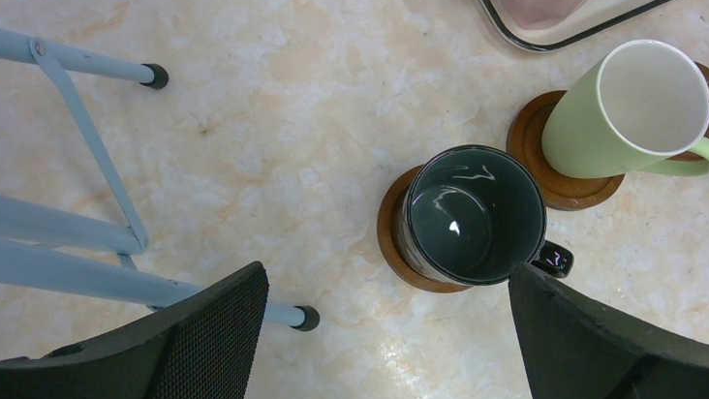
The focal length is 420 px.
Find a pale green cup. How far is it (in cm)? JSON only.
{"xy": [630, 117], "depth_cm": 32.9}
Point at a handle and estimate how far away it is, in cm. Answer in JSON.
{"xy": [553, 261], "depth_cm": 27.6}
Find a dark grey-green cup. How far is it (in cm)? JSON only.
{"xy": [470, 218], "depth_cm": 35.0}
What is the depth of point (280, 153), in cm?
35.3
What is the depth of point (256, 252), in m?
0.339
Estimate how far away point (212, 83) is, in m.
0.357
